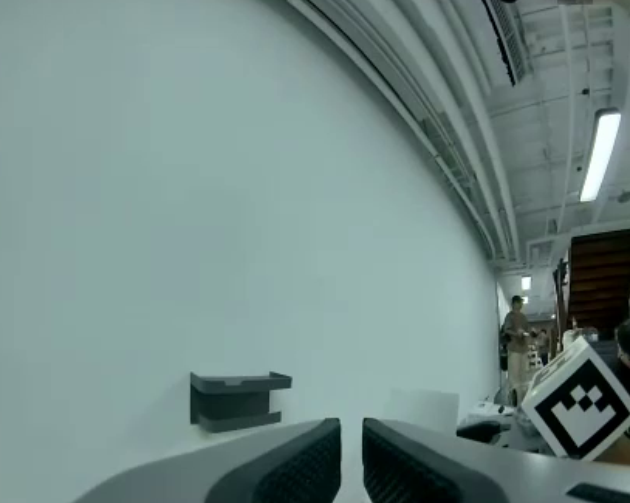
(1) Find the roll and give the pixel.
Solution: I can't spot any roll.
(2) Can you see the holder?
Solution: Yes.
